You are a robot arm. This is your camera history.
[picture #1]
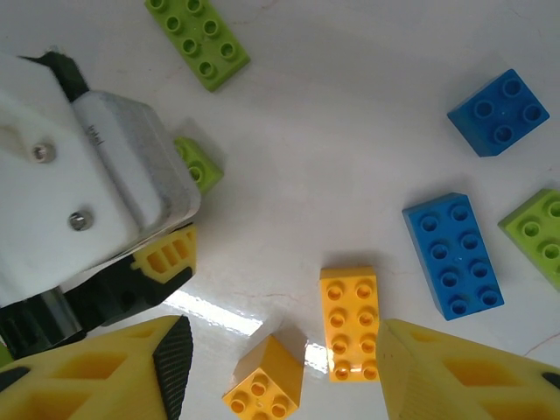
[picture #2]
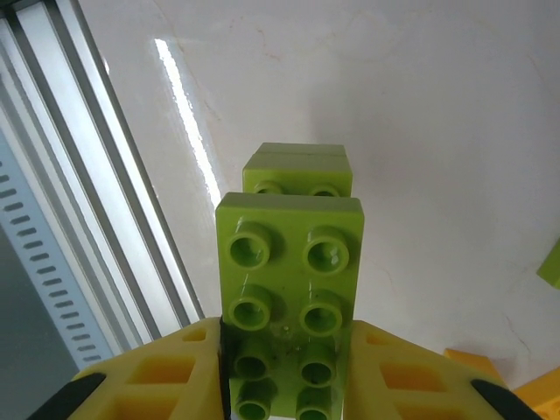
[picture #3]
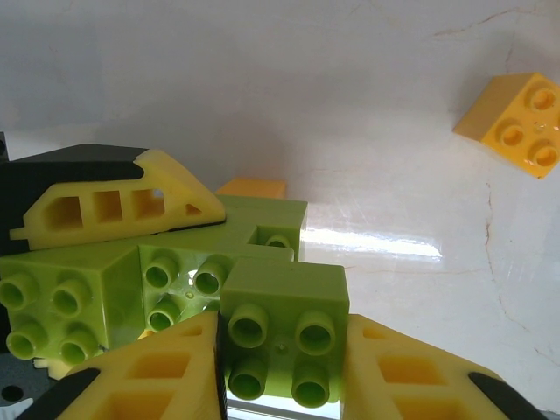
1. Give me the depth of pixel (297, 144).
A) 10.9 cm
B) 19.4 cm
B
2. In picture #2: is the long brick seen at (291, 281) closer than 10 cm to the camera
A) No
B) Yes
B
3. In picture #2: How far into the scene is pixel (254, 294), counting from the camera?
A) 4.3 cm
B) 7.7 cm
B
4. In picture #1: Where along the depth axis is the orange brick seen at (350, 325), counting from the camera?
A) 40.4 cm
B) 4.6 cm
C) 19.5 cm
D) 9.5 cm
C
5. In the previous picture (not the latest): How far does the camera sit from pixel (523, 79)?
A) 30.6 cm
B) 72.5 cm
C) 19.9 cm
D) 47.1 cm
C
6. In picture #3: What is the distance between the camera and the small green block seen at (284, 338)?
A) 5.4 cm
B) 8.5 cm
B
